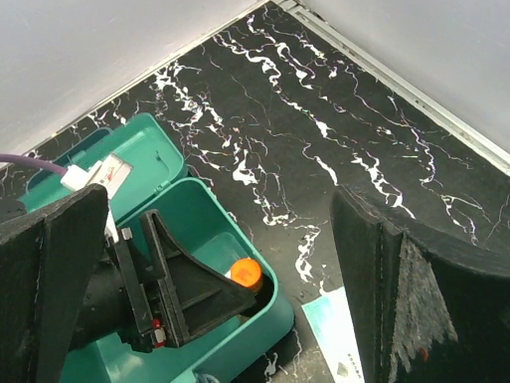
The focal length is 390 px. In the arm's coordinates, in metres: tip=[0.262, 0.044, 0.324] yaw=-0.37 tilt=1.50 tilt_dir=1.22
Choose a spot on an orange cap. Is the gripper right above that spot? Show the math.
Orange cap: pixel (246, 273)
Spot straight below the gripper: (321, 334)
Gap right in the picture ≈ -0.052 m
Gap up in the picture ≈ 0.041 m
Picture right, in the arm's axes = (cos(yaw), sin(yaw)) = (cos(-0.37), sin(-0.37)) = (0.932, -0.362)
Picture up, in the arm's axes = (-sin(yaw), cos(yaw)) = (0.362, 0.932)
Move = gap right * picture right + gap up * picture up = -0.052 * (0.932, -0.362) + 0.041 * (0.362, 0.932) = (-0.034, 0.057) m
New position = tip + move = (0.262, 0.044) + (-0.034, 0.057) = (0.228, 0.101) m
Distance to move = sqrt((-0.034)^2 + 0.057^2) = 0.066 m
Lined up (within 0.02 m)? 0.066 >= 0.02, so no
